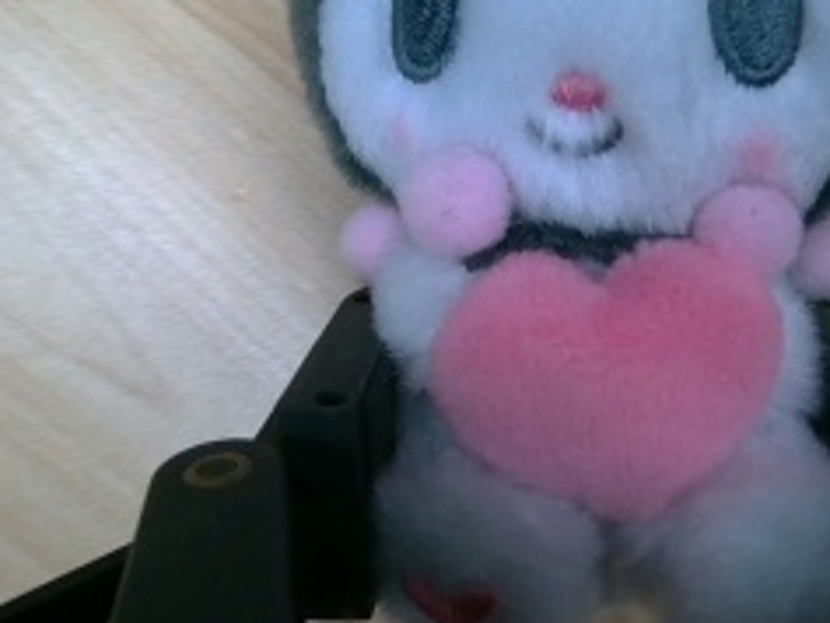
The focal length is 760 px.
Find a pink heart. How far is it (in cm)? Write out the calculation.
Location: (604, 379)
Edge pixels: (460, 302), (753, 419)
Apparent size = √((753 - 460)² + (419 - 302)²) = 315 px
True size ≈ 2.5 cm
Distance from the camera = focal length · true size / apparent size = 760 · 2.5 / 315 = 6.0 cm
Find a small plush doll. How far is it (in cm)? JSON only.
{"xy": [625, 75], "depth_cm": 6.0}
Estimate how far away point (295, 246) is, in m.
0.114
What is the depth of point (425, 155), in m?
0.066
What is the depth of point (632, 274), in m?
0.061
